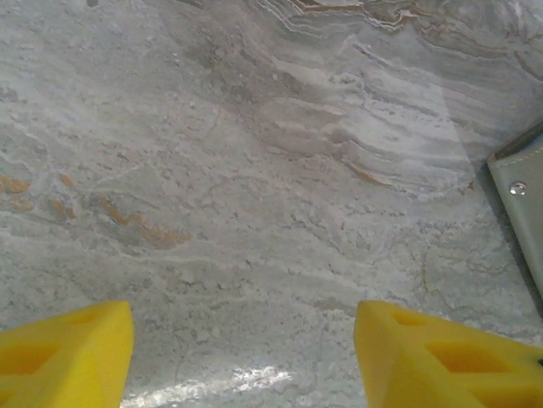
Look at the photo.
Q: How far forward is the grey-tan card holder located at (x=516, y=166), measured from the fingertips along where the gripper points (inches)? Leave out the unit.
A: 3.9
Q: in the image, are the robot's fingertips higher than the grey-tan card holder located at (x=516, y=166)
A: no
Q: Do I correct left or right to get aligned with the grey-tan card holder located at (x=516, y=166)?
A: right
